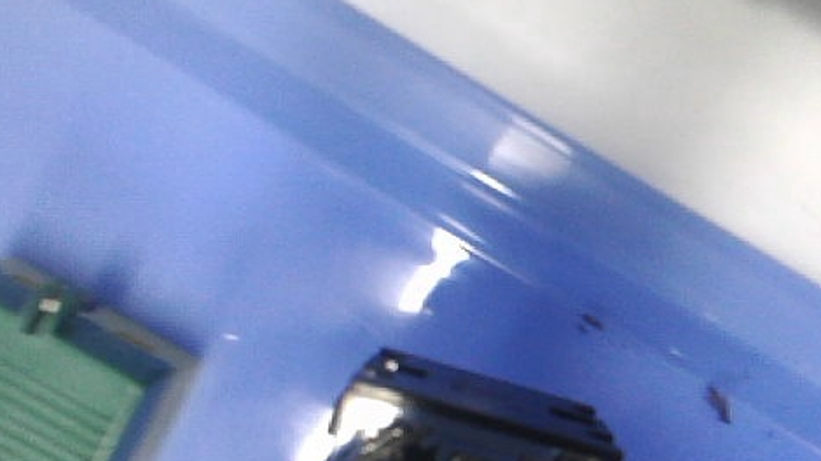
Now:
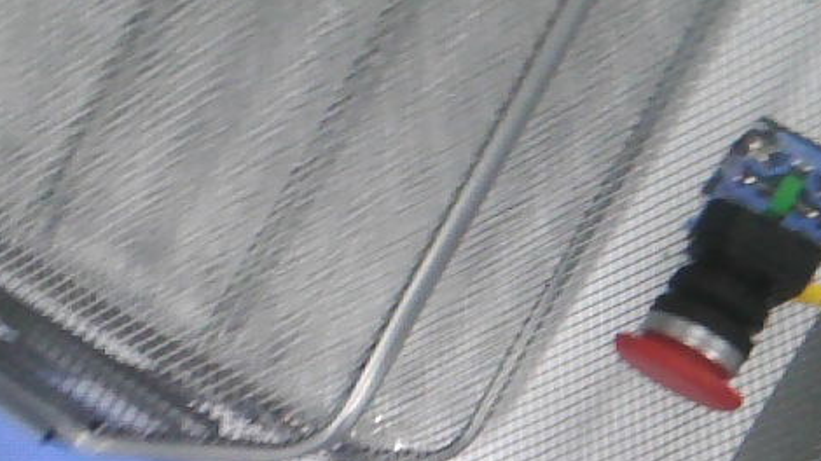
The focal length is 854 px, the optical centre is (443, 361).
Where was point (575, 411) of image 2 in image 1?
out of view
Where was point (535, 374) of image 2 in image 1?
out of view
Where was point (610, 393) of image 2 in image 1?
out of view
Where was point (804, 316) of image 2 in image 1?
out of view
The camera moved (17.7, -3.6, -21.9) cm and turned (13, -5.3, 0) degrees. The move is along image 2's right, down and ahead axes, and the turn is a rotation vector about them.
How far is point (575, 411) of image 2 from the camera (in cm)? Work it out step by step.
Same point in image 1: out of view, so can't triangulate
Depth ≈ 35.8 cm
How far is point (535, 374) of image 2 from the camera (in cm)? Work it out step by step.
Same point in image 1: out of view, so can't triangulate
Depth ≈ 36.0 cm
